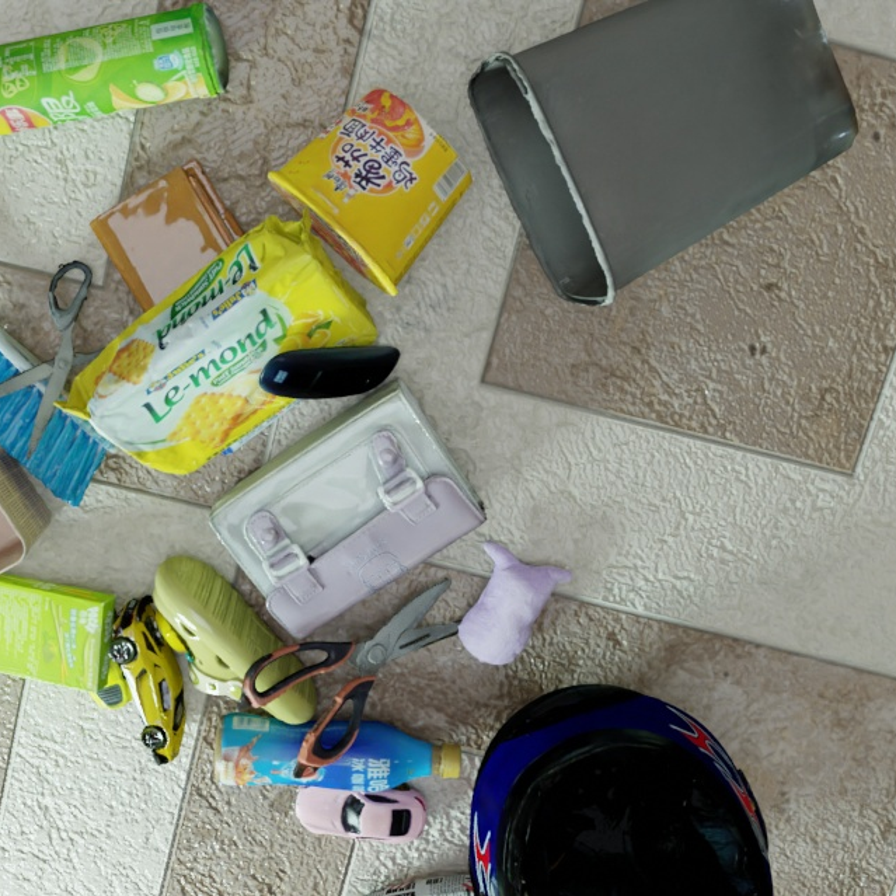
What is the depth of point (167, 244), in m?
1.058
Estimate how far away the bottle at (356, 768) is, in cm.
115.6
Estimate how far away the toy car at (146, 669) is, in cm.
114.2
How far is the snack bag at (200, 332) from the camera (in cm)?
103.9
